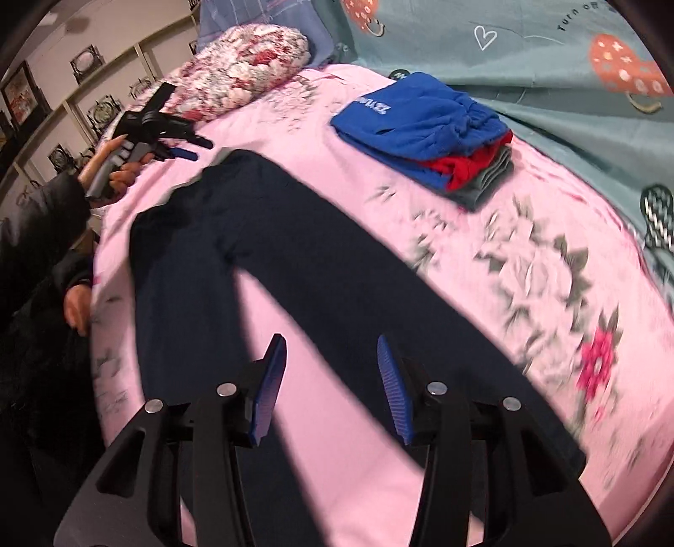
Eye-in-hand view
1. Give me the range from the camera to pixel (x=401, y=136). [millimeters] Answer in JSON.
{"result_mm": 279}
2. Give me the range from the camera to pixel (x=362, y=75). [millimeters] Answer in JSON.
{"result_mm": 483}
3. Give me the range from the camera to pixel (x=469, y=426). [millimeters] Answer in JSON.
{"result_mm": 57}
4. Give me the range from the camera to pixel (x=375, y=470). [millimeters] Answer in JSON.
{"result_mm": 169}
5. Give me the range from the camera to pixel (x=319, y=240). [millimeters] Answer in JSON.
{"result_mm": 291}
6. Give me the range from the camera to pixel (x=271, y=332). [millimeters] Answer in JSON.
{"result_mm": 248}
